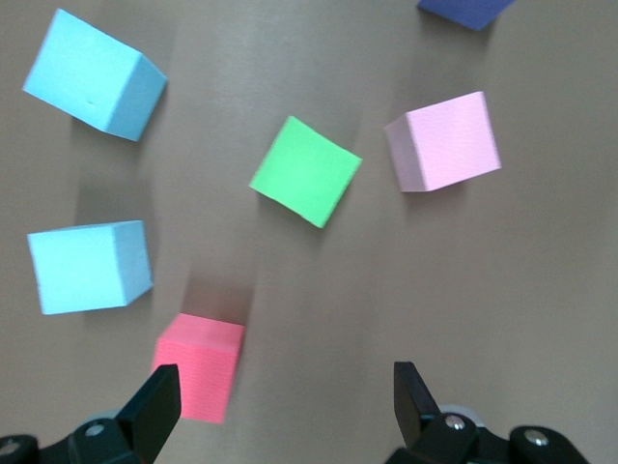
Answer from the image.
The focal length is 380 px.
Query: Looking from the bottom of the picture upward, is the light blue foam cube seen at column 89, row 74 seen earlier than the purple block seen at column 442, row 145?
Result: No
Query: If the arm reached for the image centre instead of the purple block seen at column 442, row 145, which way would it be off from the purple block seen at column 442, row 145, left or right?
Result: Left
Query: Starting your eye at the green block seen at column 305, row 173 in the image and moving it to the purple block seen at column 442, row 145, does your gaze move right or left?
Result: Right
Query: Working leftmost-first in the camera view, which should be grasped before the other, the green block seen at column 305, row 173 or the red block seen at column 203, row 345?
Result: The red block
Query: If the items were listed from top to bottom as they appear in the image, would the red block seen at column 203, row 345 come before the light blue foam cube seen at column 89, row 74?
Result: No
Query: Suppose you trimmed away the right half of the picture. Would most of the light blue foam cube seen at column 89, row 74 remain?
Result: Yes
